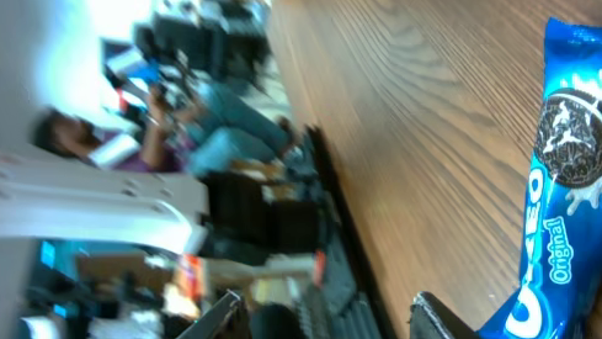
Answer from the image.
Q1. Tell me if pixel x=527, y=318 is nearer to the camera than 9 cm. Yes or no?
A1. No

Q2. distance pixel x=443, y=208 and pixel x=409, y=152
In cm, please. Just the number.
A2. 6.9

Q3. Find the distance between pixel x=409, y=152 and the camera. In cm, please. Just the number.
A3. 36.3

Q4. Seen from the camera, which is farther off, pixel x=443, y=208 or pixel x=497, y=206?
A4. pixel x=443, y=208

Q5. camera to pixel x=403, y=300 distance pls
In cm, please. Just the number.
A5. 36.0

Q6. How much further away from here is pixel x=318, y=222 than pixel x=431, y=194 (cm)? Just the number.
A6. 12.0

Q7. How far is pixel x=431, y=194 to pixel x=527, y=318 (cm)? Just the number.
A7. 15.1

